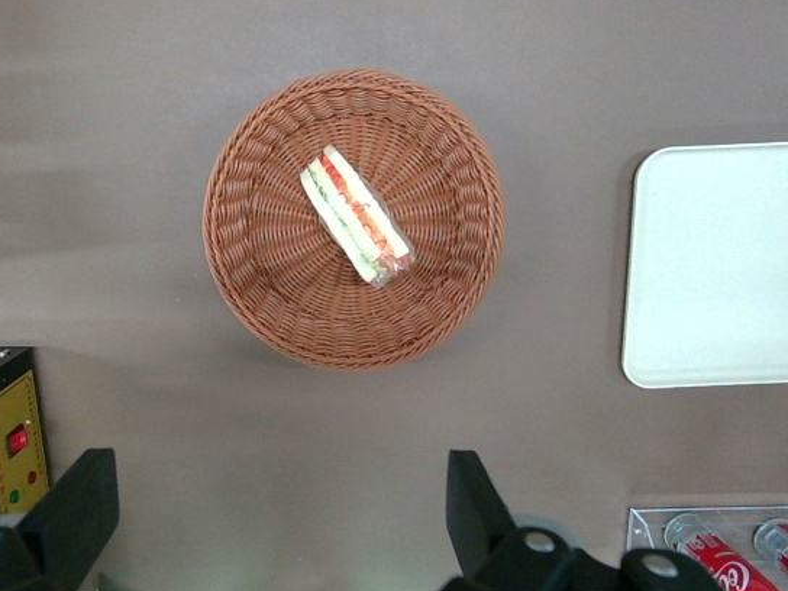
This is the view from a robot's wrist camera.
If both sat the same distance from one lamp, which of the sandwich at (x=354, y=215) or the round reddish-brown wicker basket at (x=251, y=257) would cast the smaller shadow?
the sandwich
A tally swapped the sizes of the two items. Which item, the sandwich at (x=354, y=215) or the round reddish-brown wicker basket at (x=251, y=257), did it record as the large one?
the sandwich
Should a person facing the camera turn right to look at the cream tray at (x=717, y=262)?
no
